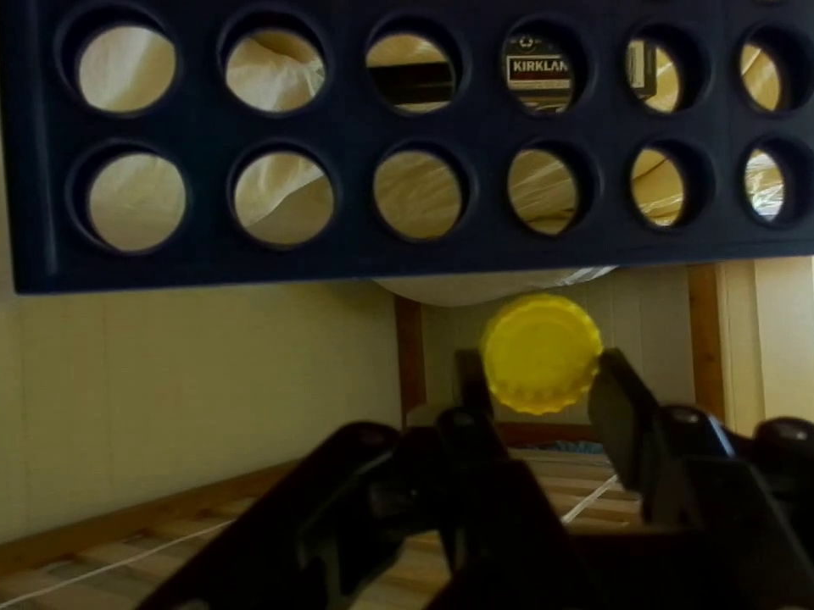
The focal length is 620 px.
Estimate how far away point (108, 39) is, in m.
0.41
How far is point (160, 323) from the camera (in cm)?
154.8
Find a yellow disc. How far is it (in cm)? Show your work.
Position in the image: (541, 348)
Edges: (531, 295), (555, 411)
Size in the image = √((555 − 531)² + (411 − 295)²) = 118 px
Real size ≈ 3.1 cm
Depth = focal length × real size / size in the image = 620 × 3.1 / 118 = 16.3 cm
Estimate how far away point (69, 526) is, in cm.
124.5
